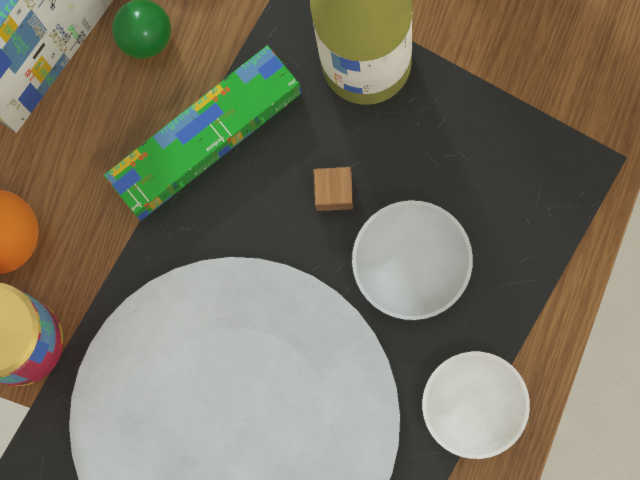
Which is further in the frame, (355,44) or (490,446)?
(490,446)

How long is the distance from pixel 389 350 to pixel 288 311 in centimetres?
8.9

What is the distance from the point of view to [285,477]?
1.485 meters

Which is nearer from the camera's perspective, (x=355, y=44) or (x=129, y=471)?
(x=355, y=44)

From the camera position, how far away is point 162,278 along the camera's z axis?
149.8cm

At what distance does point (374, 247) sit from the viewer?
4.931ft

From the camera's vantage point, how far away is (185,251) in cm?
152.0

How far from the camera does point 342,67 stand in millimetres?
1417

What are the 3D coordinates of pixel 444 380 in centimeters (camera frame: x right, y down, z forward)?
(10.1, 11.4, 148.2)

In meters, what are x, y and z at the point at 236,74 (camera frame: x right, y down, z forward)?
(-0.069, -0.136, 1.501)

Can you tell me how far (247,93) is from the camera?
149.8cm

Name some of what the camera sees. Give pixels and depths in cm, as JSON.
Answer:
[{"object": "block", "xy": [333, 189], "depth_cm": 149.1}, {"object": "bowl", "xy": [412, 260], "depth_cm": 150.6}]

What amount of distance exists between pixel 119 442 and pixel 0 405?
2.825ft

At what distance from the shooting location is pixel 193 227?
1.522 meters

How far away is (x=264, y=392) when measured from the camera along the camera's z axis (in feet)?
4.907

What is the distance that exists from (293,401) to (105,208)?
0.744 ft

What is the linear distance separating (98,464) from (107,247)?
181 mm
